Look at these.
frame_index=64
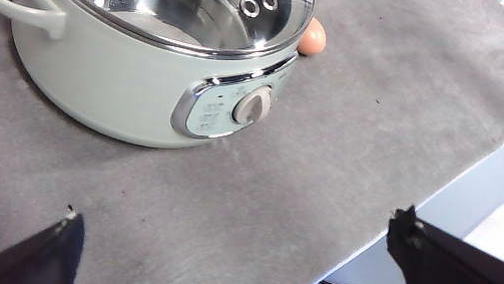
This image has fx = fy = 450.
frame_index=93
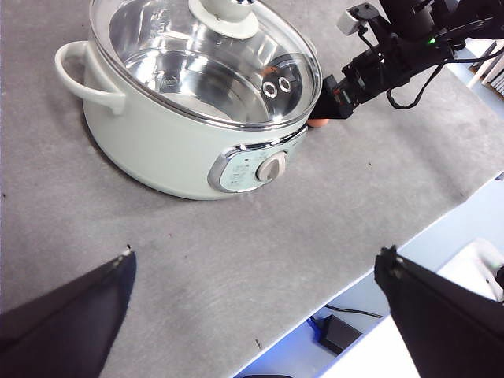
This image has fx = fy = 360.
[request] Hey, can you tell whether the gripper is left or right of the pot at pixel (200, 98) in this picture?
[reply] Right
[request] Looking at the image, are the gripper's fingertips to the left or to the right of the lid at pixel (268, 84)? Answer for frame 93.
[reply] Left
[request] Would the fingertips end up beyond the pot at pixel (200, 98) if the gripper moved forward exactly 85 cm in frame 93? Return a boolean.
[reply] True
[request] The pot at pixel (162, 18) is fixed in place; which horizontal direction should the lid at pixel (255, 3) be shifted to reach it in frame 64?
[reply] Left
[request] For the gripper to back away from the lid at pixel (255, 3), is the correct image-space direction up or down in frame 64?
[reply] Down
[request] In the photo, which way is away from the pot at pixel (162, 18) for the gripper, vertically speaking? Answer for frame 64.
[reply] Down
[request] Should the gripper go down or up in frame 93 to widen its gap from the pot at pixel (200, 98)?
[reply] Down
